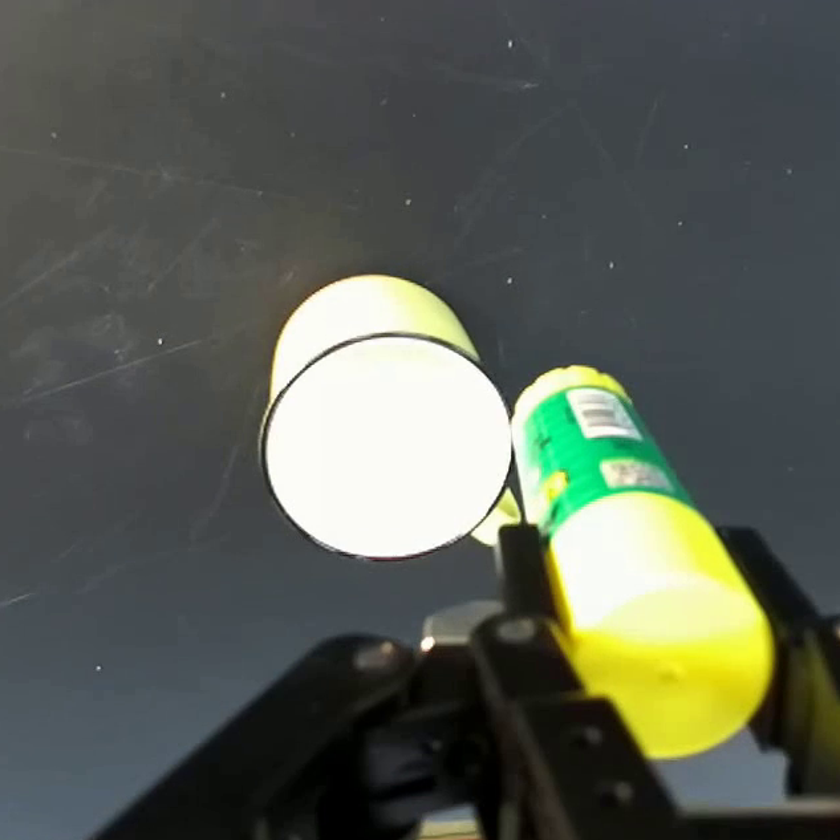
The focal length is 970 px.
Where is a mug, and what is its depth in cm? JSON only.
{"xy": [389, 443], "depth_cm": 35.8}
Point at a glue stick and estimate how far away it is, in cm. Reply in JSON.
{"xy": [608, 459], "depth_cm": 17.0}
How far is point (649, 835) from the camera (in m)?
0.08
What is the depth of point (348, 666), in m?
0.12
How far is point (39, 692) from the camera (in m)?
0.50
